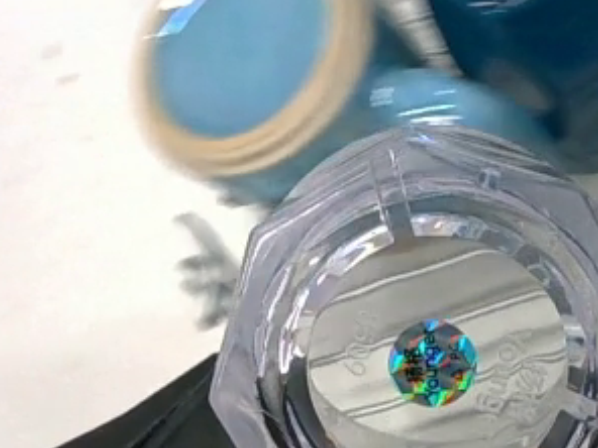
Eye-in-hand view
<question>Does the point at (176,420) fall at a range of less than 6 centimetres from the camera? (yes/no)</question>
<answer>no</answer>
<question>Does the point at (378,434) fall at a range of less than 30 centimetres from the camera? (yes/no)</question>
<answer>yes</answer>
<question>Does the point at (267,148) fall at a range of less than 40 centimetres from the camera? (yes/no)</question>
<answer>yes</answer>
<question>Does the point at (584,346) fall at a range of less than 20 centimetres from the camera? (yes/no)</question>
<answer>yes</answer>
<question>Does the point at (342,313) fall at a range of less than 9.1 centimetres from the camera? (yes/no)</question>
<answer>no</answer>
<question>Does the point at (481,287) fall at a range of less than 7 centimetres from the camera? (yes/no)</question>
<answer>no</answer>
